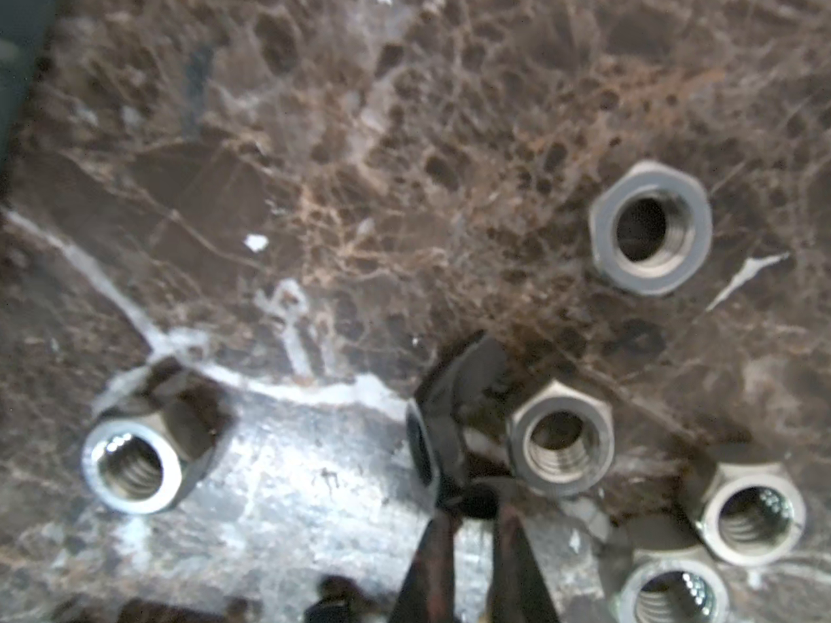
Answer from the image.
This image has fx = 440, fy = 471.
Should the end effector go left or right so it's aligned with the silver nut @ (650, 220)? Answer: right
Approach-axis distance from fingertips to the silver nut @ (650, 220), please. Measure in inches. Digits only. Answer: 0.9
